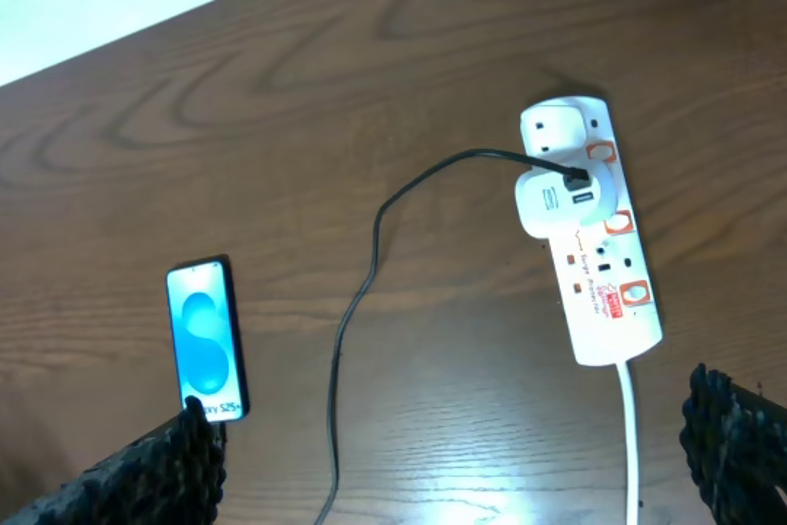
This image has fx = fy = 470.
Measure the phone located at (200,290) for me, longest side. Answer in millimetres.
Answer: Best guess, 160 mm.
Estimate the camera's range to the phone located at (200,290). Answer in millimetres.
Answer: 474 mm.
